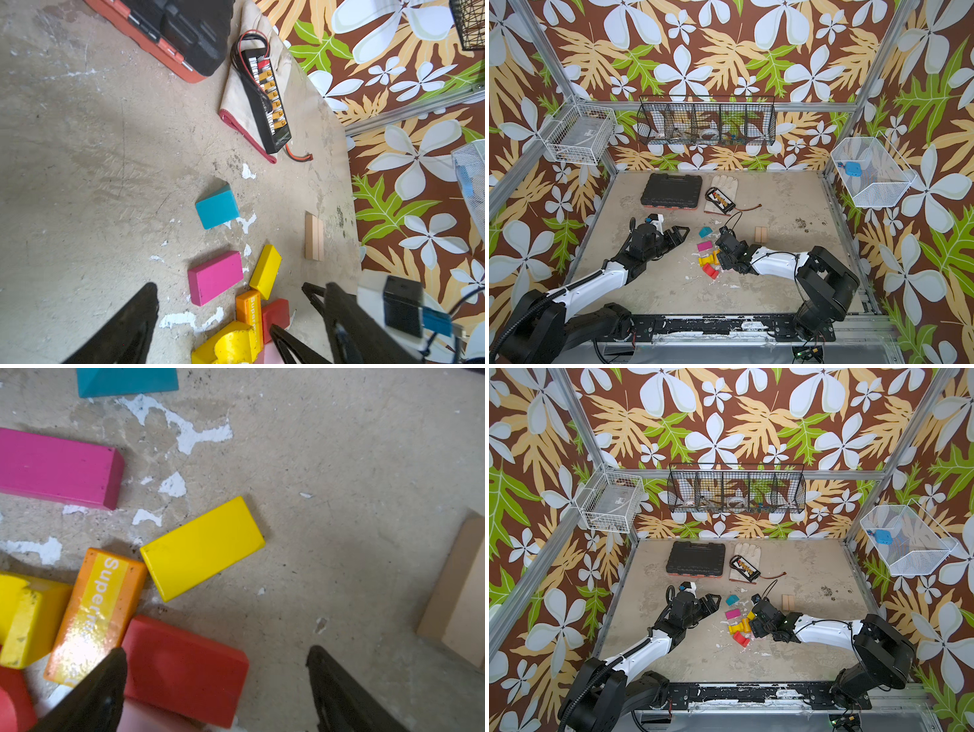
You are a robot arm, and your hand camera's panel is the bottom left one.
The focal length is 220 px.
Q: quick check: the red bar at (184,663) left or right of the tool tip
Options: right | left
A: left
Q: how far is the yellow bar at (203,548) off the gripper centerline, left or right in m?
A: left by 0.005 m
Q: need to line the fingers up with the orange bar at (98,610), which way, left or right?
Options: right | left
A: left
